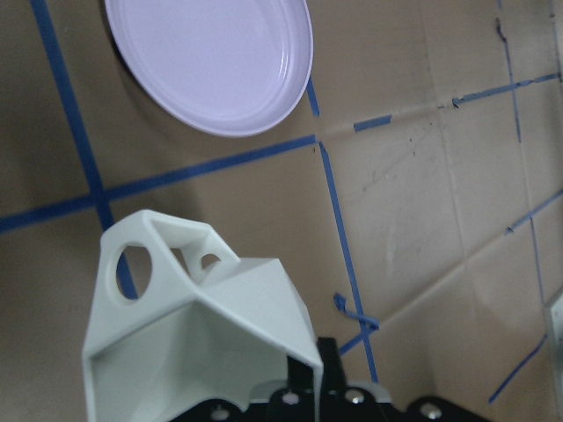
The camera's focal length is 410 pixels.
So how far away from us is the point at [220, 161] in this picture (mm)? The camera is 373 millimetres from the point at [220, 161].
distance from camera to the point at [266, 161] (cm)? Depth: 40.5 centimetres.
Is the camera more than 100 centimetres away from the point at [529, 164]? no
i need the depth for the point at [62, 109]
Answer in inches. About 11.6 inches.
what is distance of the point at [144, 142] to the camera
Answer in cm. Maybe 33.0 centimetres.
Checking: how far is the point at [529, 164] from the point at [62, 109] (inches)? The distance is about 31.4 inches.
